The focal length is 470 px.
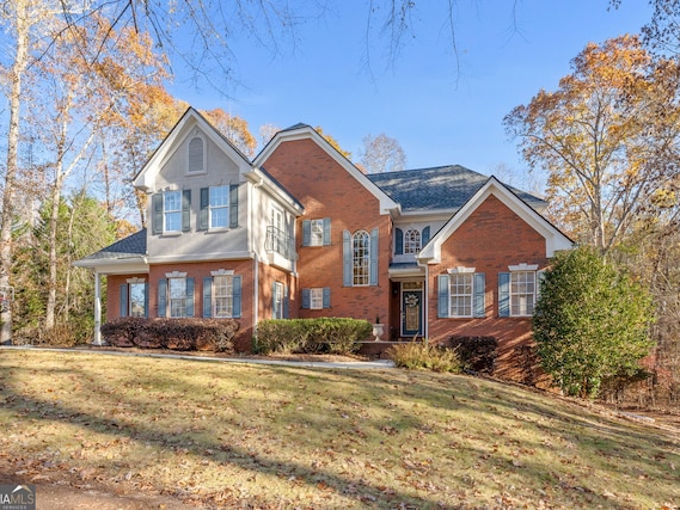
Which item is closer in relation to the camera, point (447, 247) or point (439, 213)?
point (447, 247)

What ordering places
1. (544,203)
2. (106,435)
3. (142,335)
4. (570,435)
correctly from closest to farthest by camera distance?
(106,435) → (570,435) → (142,335) → (544,203)

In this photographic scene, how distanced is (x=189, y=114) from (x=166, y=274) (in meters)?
6.08

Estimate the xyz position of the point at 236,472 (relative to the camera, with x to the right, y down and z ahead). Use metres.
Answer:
(-1.33, 2.78, 6.05)

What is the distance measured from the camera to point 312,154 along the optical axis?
69.4 ft

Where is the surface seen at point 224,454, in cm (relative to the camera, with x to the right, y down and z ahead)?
(-160, 275, 653)

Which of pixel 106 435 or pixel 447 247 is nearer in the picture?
pixel 106 435

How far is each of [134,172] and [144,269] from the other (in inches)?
549

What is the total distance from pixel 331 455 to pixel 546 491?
2914 mm

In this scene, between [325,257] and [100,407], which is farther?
[325,257]

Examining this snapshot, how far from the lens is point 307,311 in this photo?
2047 centimetres

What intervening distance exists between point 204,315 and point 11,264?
1308cm

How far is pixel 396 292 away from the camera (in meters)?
20.8

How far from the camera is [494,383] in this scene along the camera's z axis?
12.8 metres

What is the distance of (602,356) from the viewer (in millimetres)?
13253

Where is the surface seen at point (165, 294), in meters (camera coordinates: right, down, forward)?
(-6.64, 1.50, 18.01)

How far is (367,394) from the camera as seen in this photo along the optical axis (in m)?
9.83

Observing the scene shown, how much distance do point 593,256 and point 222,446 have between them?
39.5 ft

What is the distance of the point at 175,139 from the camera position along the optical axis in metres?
18.1

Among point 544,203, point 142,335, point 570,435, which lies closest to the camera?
point 570,435

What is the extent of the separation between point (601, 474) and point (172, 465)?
20.3 feet

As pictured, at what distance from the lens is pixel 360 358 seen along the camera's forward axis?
52.1ft

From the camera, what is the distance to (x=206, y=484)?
5725mm
